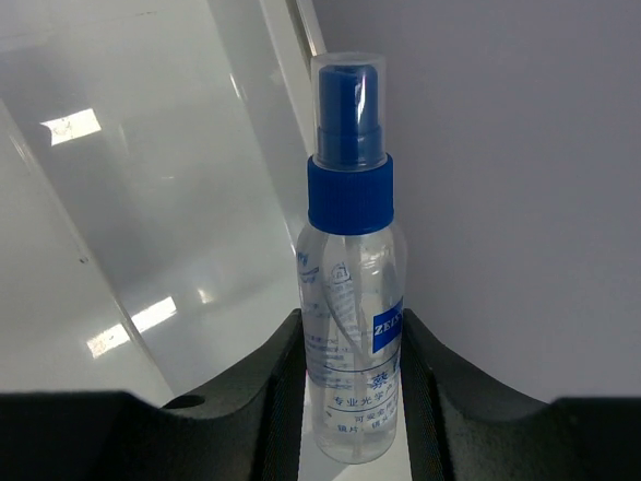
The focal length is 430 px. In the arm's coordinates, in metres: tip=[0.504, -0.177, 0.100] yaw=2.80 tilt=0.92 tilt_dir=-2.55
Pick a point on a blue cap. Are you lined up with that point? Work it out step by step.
Blue cap: pixel (351, 196)
Where the gripper would land, going straight down: (250, 266)
Offset right in the image ≈ -0.023 m (measured in the arm's xy plane; from this camera angle, the point appears right of the landing spot)
Offset up in the image ≈ 0.041 m
Image right, in the arm's axes = (cos(yaw), sin(yaw)) = (cos(2.80), sin(2.80)) = (-0.942, 0.335)
Image up, in the arm's axes = (-sin(yaw), cos(yaw)) = (-0.335, -0.942)
Move = offset right × image right + offset up × image up = -0.023 × (-0.942, 0.335) + 0.041 × (-0.335, -0.942) = (0.008, -0.046) m
New position = tip + move = (0.504, -0.177) + (0.008, -0.046) = (0.512, -0.223) m
Length of the move = √(0.008² + (-0.046)²) = 0.047 m
Lined up (within 0.02 m)? 0.047 ≥ 0.02, so no
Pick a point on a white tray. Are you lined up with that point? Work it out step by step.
White tray: pixel (142, 215)
Where the gripper would land, going straight down: (250, 266)
Offset right in the image ≈ -0.048 m
Offset up in the image ≈ 0.028 m
Image right, in the arm's axes = (cos(yaw), sin(yaw)) = (cos(2.80), sin(2.80)) = (-0.942, 0.335)
Image up, in the arm's axes = (-sin(yaw), cos(yaw)) = (-0.335, -0.942)
Move = offset right × image right + offset up × image up = -0.048 × (-0.942, 0.335) + 0.028 × (-0.335, -0.942) = (0.036, -0.042) m
New position = tip + move = (0.504, -0.177) + (0.036, -0.042) = (0.540, -0.219) m
Length of the move = √(0.036² + (-0.042)²) = 0.055 m
Lined up (within 0.02 m)? 0.055 ≥ 0.02, so no
